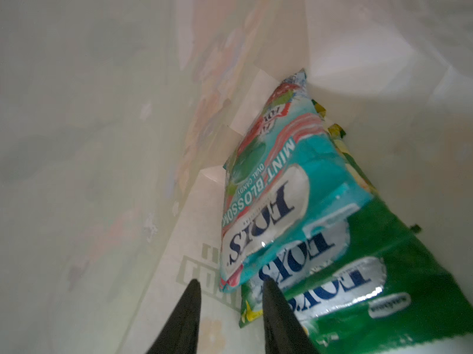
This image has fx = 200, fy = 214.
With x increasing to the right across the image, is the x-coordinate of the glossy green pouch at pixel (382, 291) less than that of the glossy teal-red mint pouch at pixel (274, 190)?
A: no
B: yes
A
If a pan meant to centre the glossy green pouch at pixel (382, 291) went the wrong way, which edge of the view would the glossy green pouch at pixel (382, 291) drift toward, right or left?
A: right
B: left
A
